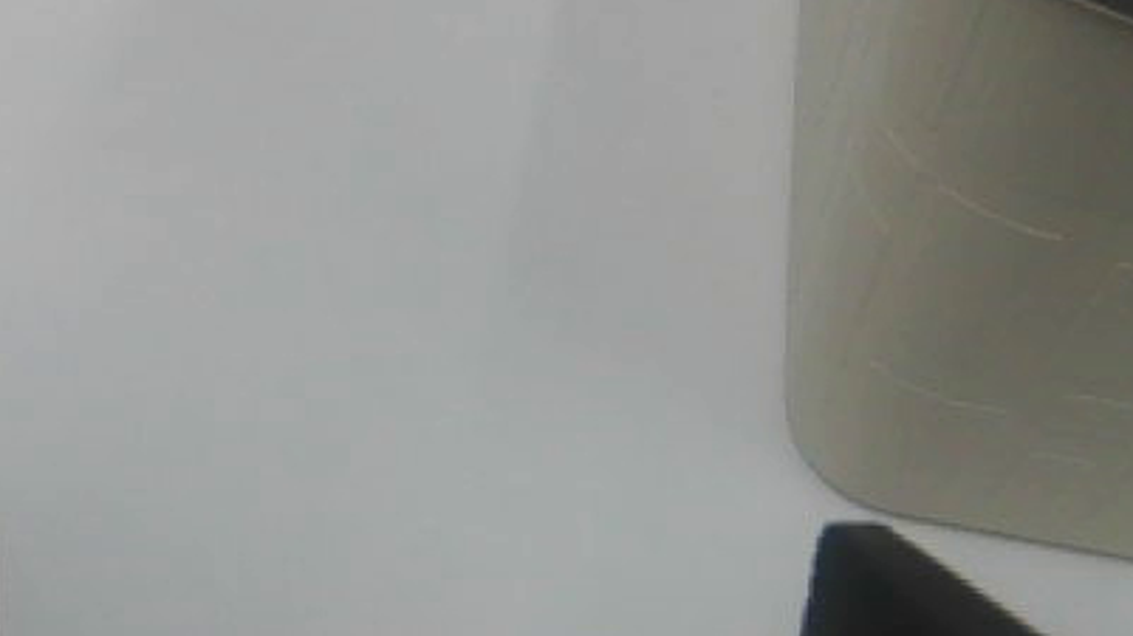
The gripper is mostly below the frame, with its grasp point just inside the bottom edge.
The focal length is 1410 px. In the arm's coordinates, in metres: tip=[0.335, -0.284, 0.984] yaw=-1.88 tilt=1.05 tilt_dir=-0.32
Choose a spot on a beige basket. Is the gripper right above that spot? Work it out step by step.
Beige basket: pixel (1018, 255)
Going straight down, the gripper lands: below the image
Gap right in the image ≈ 0.135 m
Gap up in the image ≈ 0.133 m
Image right, in the arm's axes = (cos(yaw), sin(yaw)) = (cos(-1.88), sin(-1.88)) = (-0.304, -0.953)
Image up, in the arm's axes = (-sin(yaw), cos(yaw)) = (0.953, -0.304)
Move = gap right · image right + gap up · image up = 0.135 · (-0.304, -0.953) + 0.133 · (0.953, -0.304) = (0.086, -0.169) m
Goal = tip + move = (0.335, -0.284) + (0.086, -0.169) = (0.421, -0.453) m
Distance to move = √(0.086² + (-0.169)²) = 0.190 m
Lined up (within 0.02 m)? 0.190 ≥ 0.02, so no
